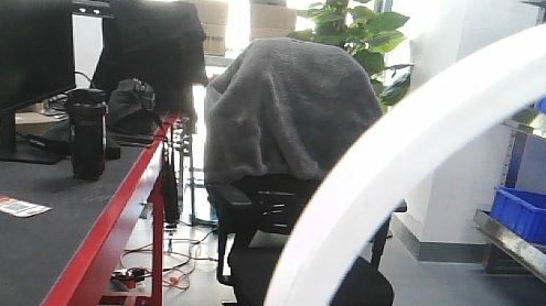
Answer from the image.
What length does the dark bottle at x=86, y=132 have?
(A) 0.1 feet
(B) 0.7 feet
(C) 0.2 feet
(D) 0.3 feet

B

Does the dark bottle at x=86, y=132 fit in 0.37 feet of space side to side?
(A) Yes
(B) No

A

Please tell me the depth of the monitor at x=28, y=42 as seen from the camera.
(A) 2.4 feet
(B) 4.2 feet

B

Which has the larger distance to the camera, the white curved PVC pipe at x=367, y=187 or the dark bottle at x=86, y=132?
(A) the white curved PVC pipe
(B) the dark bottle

B

